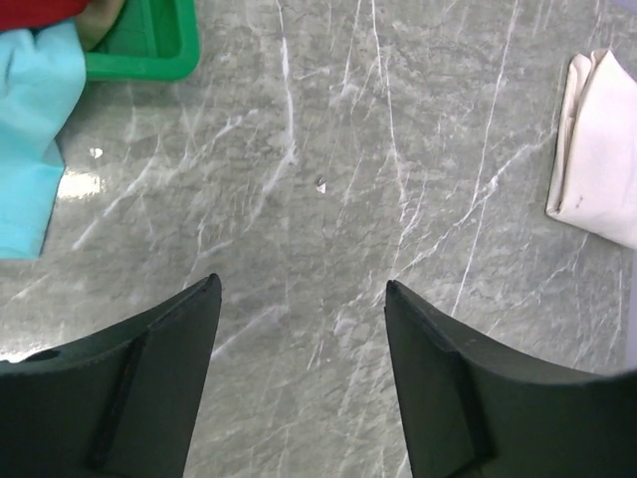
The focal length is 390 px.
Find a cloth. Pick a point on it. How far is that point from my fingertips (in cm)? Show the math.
Where the fingertips would meet: at (301, 288), depth ~ 14.9 cm
Cloth: at (43, 70), depth ~ 19.2 cm
Ahead = object depth - fingertip depth = 19.2 - 14.9 = 4.3 cm
Right of the fingertips ~ -13.1 cm
Down from the fingertips ~ -10.3 cm
Distance = sqrt(ahead**2 + right**2 + down**2) = sqrt(4.3**2 + (-13.1)**2 + (-10.3)**2) = 17.2 cm
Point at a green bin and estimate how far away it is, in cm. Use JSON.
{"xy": [151, 44], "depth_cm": 27.0}
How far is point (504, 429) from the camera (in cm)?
5.7
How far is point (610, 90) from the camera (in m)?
0.507
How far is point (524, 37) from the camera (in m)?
0.468
